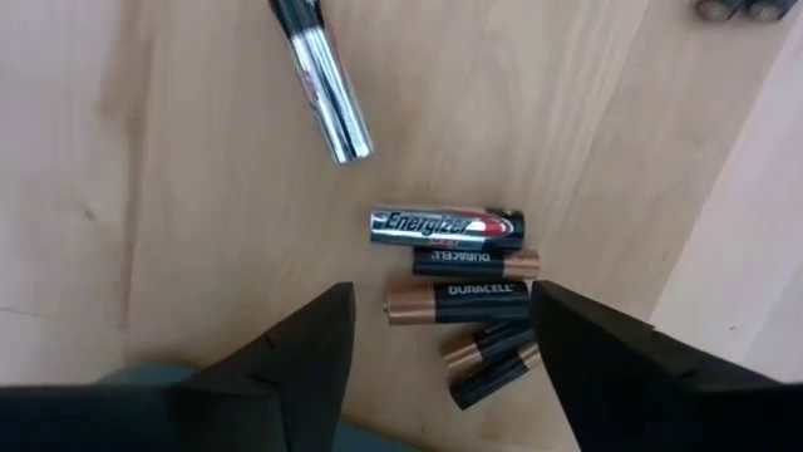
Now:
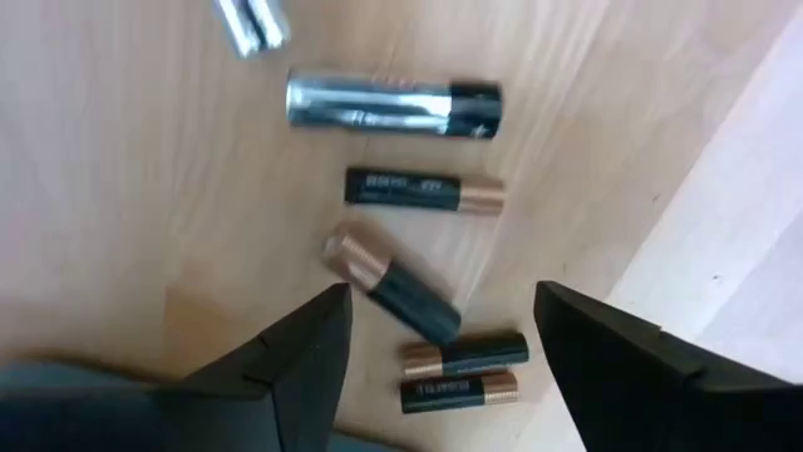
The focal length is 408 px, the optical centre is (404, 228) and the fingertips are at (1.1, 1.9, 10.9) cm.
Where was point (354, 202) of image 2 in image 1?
[417, 273]
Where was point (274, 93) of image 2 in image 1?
[356, 191]
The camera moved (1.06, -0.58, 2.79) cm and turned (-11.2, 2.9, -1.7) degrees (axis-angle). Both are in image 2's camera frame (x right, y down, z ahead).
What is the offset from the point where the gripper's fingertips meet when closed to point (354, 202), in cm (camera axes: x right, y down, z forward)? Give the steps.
Same point in image 1: (417, 273)
Lens distortion: small
Corrected for the turn = (417, 273) rotated by (11.2, -2.9, 1.7) degrees = (396, 193)
Shift in x = 396 − 354 = 42 px
Pixels from centre = 396 − 404 = -8 px
Depth = (focal length × move right − pixels from centre × move ahead) ÷ shift = (408 × 1.06 − (-8) × 2.79) ÷ 42 = (432.48 − (-22.32)) ÷ 42 = 454.8 ÷ 42 = 10.8 cm
Right of the camera = (x − centre x) × depth ÷ focal length = (354 − 404) × 10.8 ÷ 408 = -1.3 cm
Down from the camera = (y − centre y) × depth ÷ focal length = (202 − 228) × 10.8 ÷ 408 = -0.7 cm
From the fingertips = (right, down, depth) − fingertips = (-1.3, -0.7, 10.8) − (1.1, 1.9, 10.9) = (-2.4, -2.6, -0.1) cm
If I closed now, would that point be between the fingertips? no
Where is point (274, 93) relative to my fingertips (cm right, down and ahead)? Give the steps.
Same point in image 1: (356, 191)
Lens distortion: small
Corrected for the turn = (356, 191) rotated by (11.2, -2.9, 1.7) degrees = (335, 106)
Shift in x = 335 − 274 = 61 px
Pixels from centre = 335 − 404 = -69 px
Depth = (focal length × move right − pixels from centre × move ahead) ÷ shift = (408 × 1.06 − (-69) × 2.79) ÷ 61 = (432.48 − (-192.51)) ÷ 61 = 624.99 ÷ 61 = 10.2 cm
Right of the camera = (x − centre x) × depth ÷ focal length = (274 − 404) × 10.2 ÷ 408 = -3.2 cm
Down from the camera = (y − centre y) × depth ÷ focal length = (93 − 228) × 10.2 ÷ 408 = -3.4 cm
From the fingertips = (right, down, depth) − fingertips = (-3.2, -3.4, 10.2) − (1.1, 1.9, 10.9) = (-4.3, -5.3, -0.7) cm
If I closed now, would that point be between the fingertips? no
